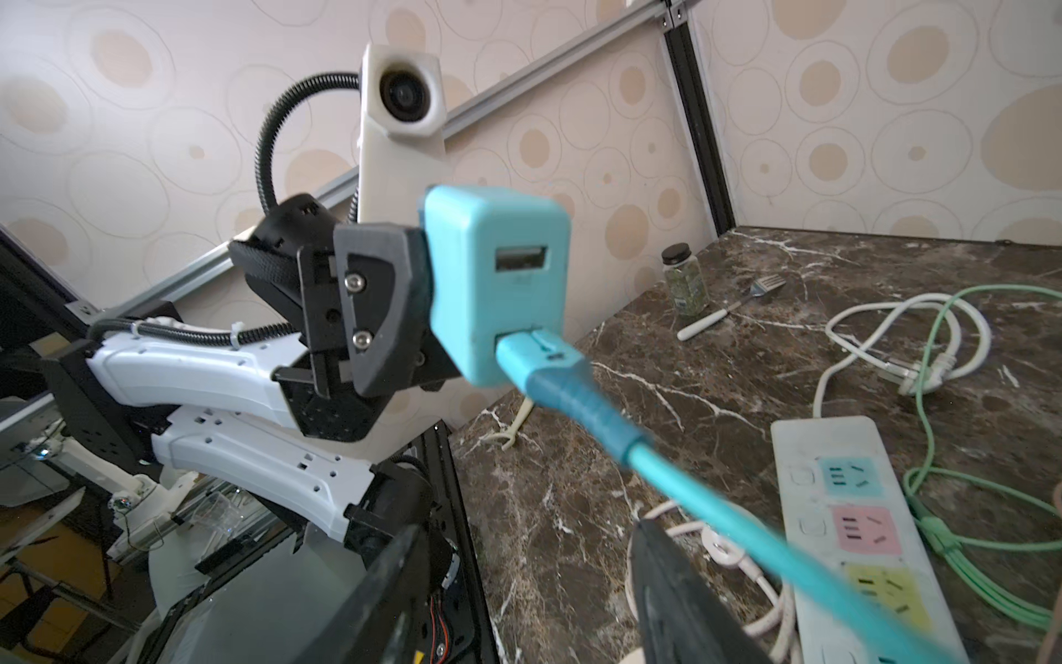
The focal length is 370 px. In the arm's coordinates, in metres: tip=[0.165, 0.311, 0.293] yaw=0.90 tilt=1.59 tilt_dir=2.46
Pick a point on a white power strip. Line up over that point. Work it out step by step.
White power strip: pixel (833, 518)
Going straight down, the gripper lands: below the picture
Gap right in the picture ≈ 0.138 m
Gap up in the picture ≈ 0.131 m
Picture right, in the arm's axes = (cos(yaw), sin(yaw)) = (cos(0.90), sin(0.90)) = (0.622, 0.783)
Picture up, in the arm's axes = (-sin(yaw), cos(yaw)) = (-0.783, 0.622)
Move = gap right × picture right + gap up × picture up = 0.138 × (0.622, 0.783) + 0.131 × (-0.783, 0.622) = (-0.017, 0.190) m
Target = tip + move = (0.165, 0.311) + (-0.017, 0.190) = (0.148, 0.501) m
Distance to move = √((-0.017)² + 0.190²) = 0.191 m
Already lined up (within 0.02 m)? 0.191 ≥ 0.02, so no
